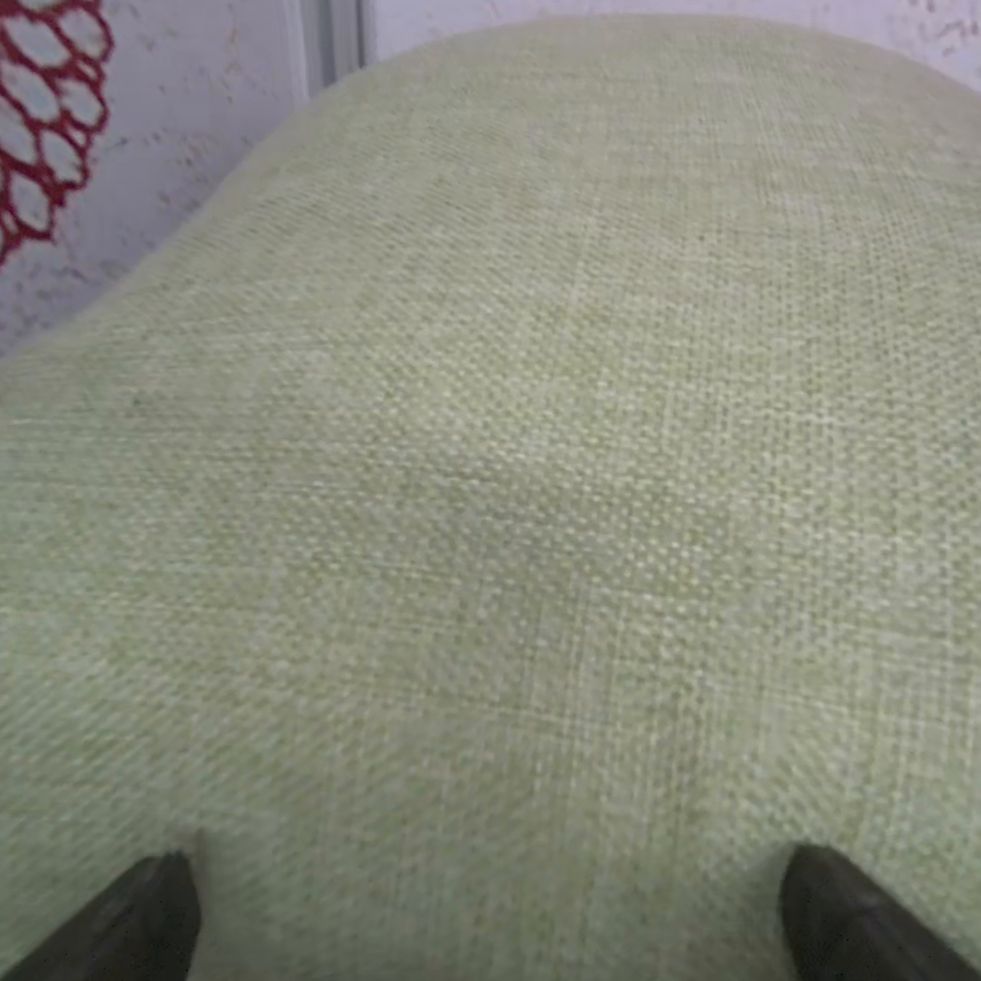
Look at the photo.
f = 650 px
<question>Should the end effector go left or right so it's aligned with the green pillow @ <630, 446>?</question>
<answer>Right!</answer>
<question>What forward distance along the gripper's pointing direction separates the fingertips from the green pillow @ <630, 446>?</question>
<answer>Roughly 0.039 metres ahead of the tips.</answer>
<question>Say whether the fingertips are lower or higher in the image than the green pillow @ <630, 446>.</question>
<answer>The fingertips are lower in the image.</answer>
